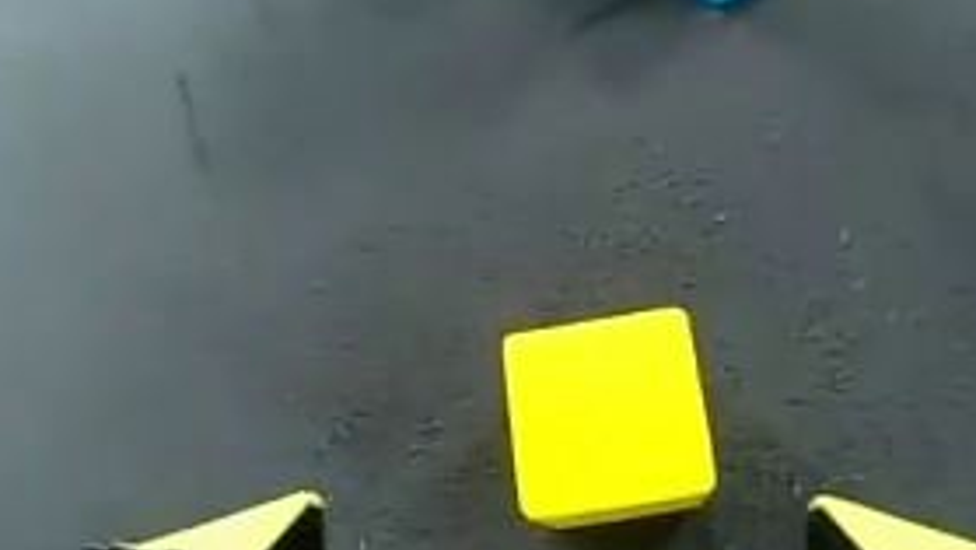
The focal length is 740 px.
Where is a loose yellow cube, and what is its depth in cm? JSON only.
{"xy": [606, 411], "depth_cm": 11.3}
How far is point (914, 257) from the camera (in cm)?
14.7
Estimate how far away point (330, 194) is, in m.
0.172
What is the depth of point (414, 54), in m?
0.187
